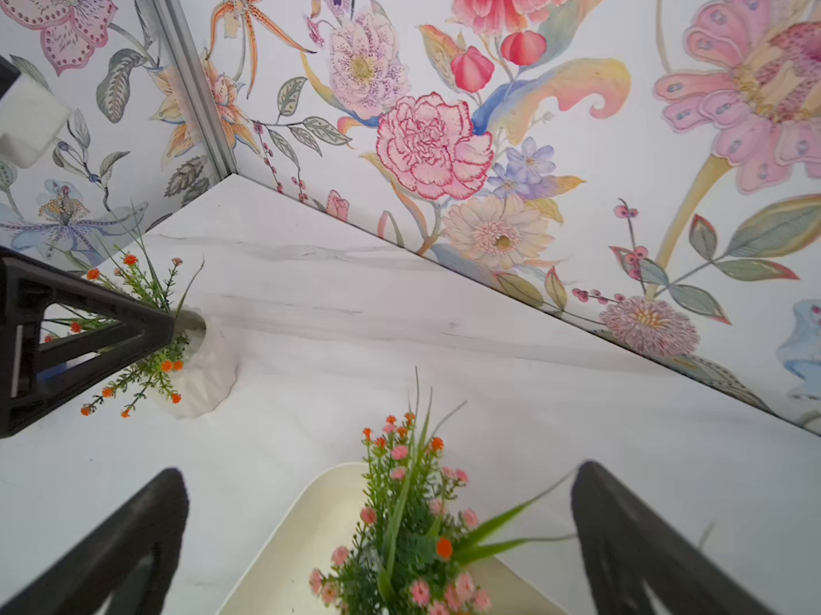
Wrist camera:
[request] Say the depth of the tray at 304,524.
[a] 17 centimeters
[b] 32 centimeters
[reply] b
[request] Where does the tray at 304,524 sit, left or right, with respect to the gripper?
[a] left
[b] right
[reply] a
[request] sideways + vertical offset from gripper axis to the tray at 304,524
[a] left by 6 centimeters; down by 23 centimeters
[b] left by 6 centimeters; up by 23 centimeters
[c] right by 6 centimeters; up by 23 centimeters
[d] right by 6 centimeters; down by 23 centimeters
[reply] a
